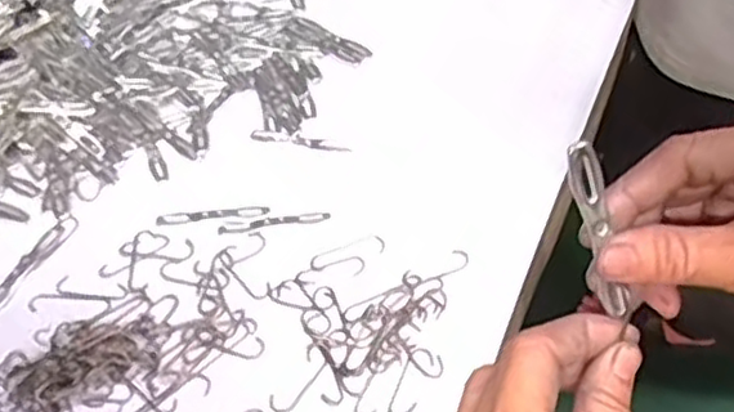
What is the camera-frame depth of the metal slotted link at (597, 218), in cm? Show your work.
Edges: (575, 142), (616, 318)
Actual size across the line of sight ≈ 5.9 cm
Apparent size = sqrt((616 - 575)^2 + (318 - 142)^2) = 181 px
Focal length ≈ 840 px
Distance from the camera = focal length * actual size / apparent size = 840 * 5.9 / 181 = 27.4 cm
